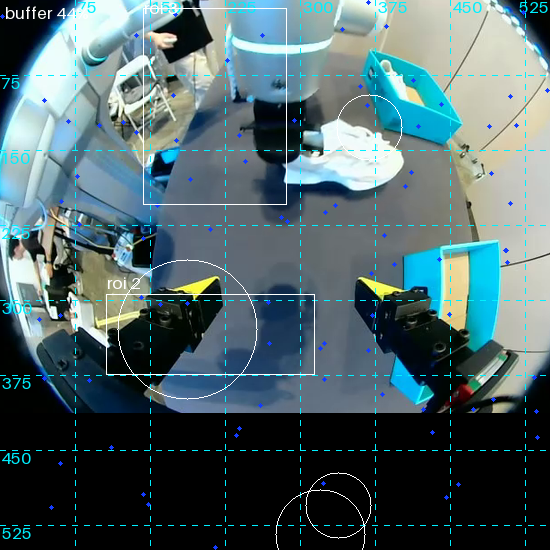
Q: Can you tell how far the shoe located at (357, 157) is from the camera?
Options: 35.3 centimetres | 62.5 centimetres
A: 35.3 centimetres
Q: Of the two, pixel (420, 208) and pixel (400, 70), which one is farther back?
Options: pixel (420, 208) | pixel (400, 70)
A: pixel (400, 70)
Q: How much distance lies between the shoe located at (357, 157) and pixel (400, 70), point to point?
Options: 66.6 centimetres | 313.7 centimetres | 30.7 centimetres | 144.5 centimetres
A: 66.6 centimetres
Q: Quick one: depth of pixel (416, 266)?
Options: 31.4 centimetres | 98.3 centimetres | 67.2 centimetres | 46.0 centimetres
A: 31.4 centimetres
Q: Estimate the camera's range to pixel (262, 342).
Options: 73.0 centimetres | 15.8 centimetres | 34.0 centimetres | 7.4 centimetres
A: 34.0 centimetres
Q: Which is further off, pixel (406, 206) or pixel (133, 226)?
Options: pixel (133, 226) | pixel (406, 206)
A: pixel (133, 226)
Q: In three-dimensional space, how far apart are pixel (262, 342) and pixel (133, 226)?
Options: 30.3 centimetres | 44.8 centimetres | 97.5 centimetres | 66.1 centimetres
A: 97.5 centimetres
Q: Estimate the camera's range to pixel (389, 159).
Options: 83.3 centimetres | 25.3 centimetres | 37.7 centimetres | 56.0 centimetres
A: 37.7 centimetres
